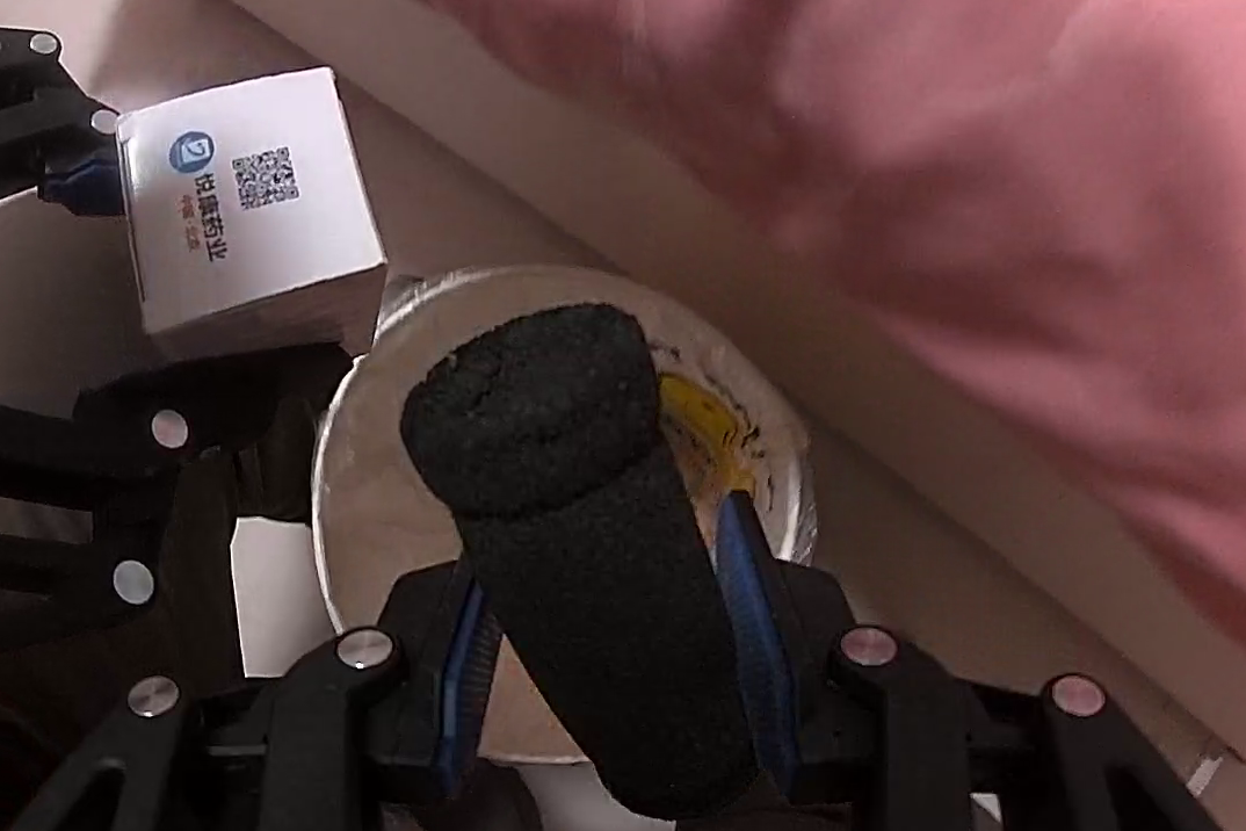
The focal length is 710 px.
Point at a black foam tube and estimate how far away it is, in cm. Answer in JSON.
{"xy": [534, 433], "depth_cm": 7.6}
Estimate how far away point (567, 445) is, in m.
0.075
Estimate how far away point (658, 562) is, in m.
0.082
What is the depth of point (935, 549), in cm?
54.5
